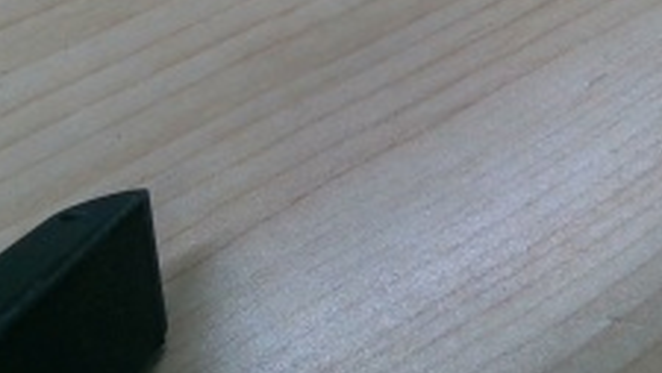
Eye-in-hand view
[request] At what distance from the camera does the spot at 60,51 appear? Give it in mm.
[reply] 152
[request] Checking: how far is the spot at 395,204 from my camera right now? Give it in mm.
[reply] 124
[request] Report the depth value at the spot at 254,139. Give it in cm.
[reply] 13.5
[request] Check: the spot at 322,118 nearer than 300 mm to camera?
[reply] Yes
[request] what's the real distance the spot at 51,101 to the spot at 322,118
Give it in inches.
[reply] 2.4
